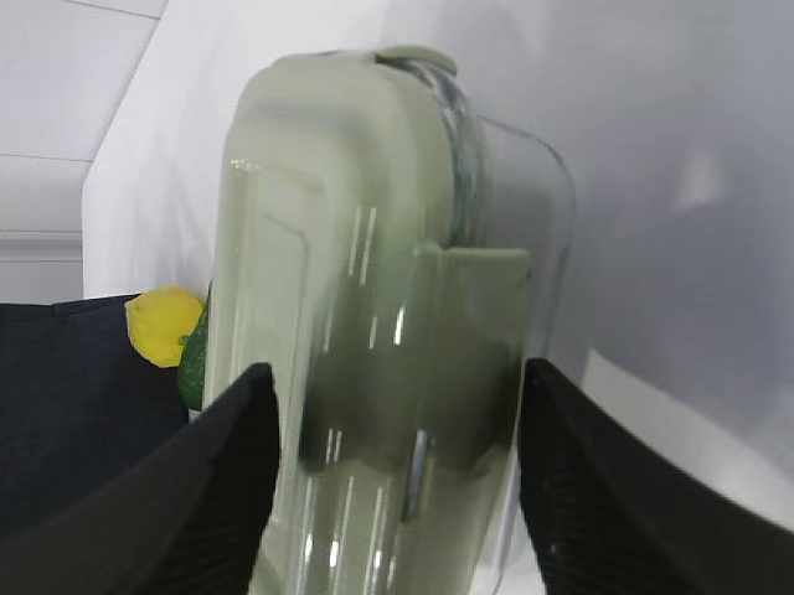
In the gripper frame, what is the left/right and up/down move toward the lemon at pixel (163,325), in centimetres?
13.7 to the left and 11.0 down
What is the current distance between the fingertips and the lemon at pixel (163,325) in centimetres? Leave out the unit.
29.2
